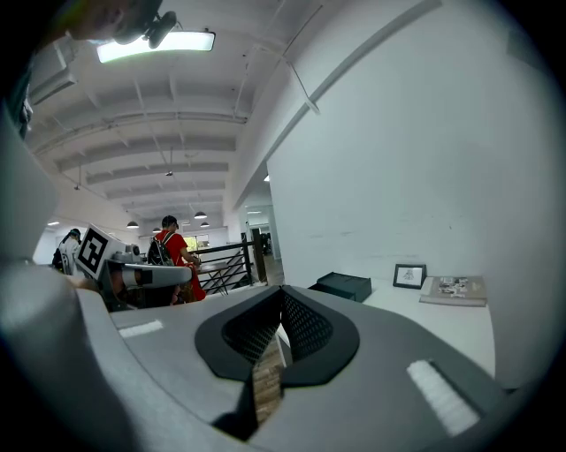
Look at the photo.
The point at (363, 276) appears at a camera distance of 0.72 m.
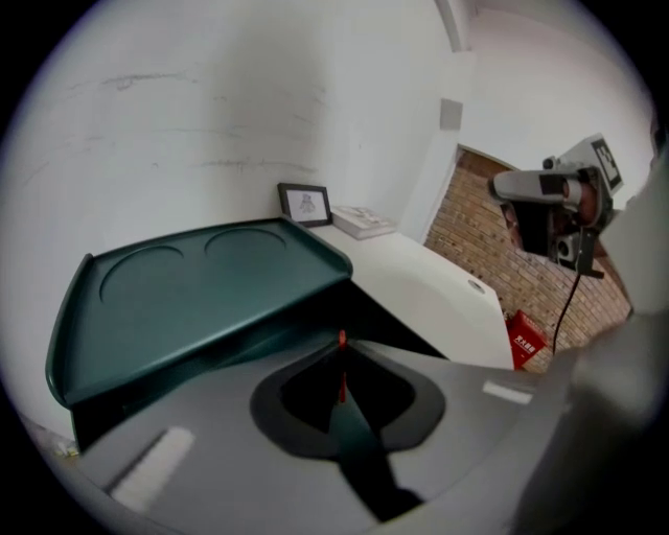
The point at (474, 283) appears at a camera distance of 0.40 m.
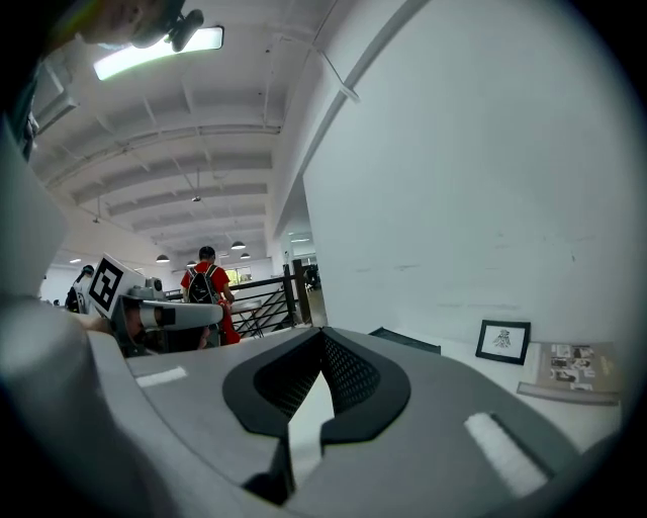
The point at (193, 253) appears at a camera distance of 4.42 m.
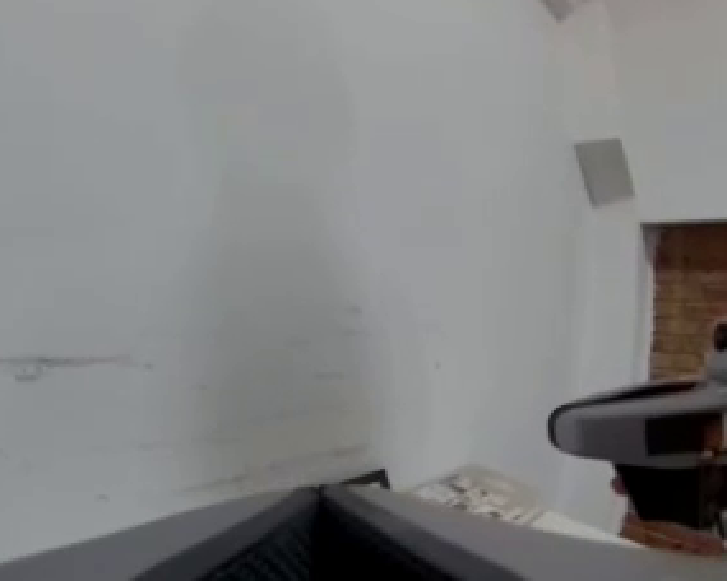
The point at (251, 442) appears at a camera distance of 0.42 m.
